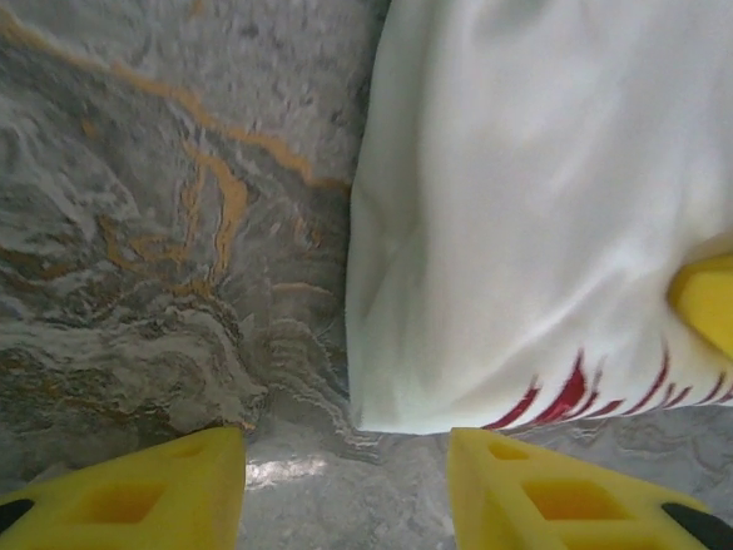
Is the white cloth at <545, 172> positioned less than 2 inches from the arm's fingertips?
Nope.
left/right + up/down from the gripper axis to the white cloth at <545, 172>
Right: 1.7 inches, up: 1.8 inches.
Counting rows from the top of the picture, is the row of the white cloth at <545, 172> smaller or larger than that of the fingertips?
Smaller.
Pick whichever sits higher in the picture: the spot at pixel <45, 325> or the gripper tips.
The spot at pixel <45, 325>.
